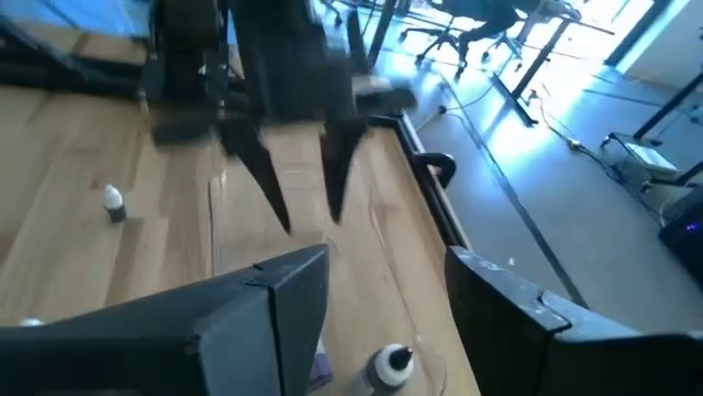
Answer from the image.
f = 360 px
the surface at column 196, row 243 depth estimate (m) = 0.41
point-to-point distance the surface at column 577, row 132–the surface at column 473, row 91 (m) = 0.92
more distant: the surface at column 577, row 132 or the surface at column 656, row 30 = surface at column 656, row 30
